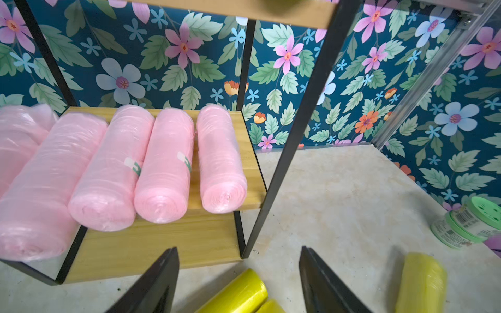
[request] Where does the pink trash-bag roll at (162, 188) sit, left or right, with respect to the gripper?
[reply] Left
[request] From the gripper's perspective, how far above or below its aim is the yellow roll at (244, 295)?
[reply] 19.3 cm down
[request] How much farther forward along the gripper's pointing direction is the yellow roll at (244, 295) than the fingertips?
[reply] About 7.9 cm
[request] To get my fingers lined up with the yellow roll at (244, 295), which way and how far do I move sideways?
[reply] 0.3 cm to the right
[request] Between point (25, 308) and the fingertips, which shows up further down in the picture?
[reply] Point (25, 308)
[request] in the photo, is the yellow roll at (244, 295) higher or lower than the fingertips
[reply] Lower
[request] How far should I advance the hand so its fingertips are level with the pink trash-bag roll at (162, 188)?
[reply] About 5.7 cm
